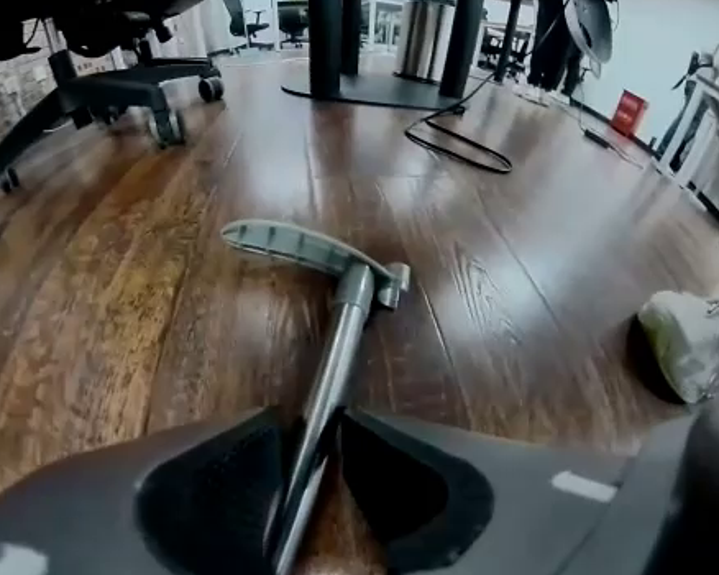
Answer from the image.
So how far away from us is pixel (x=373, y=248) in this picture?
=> Pixel (x=373, y=248) sits about 18.4 cm away.
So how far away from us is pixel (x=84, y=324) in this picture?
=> Pixel (x=84, y=324) sits about 10.6 cm away.
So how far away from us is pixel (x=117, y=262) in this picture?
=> Pixel (x=117, y=262) sits about 14.1 cm away.
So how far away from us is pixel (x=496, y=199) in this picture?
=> Pixel (x=496, y=199) sits about 26.1 cm away.
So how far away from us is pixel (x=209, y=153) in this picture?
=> Pixel (x=209, y=153) sits about 26.3 cm away.
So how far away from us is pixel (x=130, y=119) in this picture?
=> Pixel (x=130, y=119) sits about 39.4 cm away.
